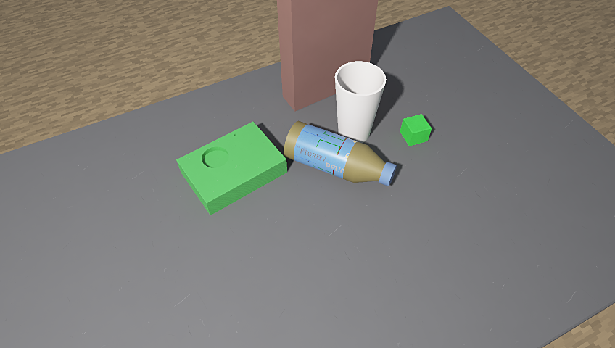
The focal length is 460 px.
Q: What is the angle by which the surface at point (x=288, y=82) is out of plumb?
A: 0 degrees.
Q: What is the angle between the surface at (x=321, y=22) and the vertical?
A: 0 degrees.
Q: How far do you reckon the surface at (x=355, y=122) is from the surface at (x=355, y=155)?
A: 5.8 cm.
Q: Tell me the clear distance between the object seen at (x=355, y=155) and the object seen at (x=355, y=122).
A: 1.9 cm.
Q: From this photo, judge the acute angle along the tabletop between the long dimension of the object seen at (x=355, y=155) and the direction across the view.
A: 26 degrees.
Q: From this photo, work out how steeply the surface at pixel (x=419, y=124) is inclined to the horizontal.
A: 0 degrees.
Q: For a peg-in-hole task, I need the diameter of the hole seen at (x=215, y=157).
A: 3.6 cm.
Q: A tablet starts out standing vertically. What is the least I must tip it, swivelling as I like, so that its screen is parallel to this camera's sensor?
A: 53 degrees.
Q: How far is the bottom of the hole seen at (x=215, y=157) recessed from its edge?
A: 0.8 cm.
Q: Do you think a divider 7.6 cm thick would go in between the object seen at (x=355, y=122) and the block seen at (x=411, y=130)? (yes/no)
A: No.
